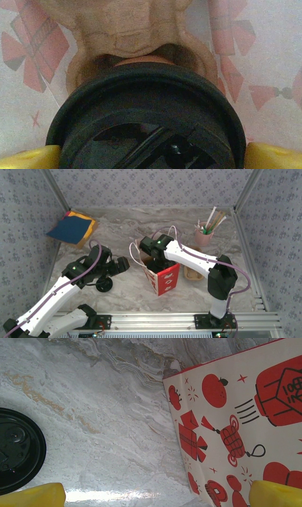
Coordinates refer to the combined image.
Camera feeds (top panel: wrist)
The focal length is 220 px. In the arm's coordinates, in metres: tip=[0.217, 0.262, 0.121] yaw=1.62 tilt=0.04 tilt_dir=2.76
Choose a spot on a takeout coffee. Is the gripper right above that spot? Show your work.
Takeout coffee: pixel (148, 133)
Spot straight below the gripper: (154, 154)
Error right in the image: about -0.002 m
Error up in the image: about 0.021 m
Image right, in the arm's axes = (cos(yaw), sin(yaw)) = (cos(1.62), sin(1.62)) = (-0.049, 0.999)
Image up, in the arm's axes = (-sin(yaw), cos(yaw)) = (-0.999, -0.049)
Move = error right * image right + error up * image up = -0.002 * (-0.049, 0.999) + 0.021 * (-0.999, -0.049) = (-0.021, -0.003) m
Target = tip + move = (0.217, 0.262) + (-0.021, -0.003) = (0.196, 0.259) m
Length of the move = sqrt((-0.021)^2 + (-0.003)^2) = 0.021 m
Lined up (within 0.02 m)? 0.021 >= 0.02, so no
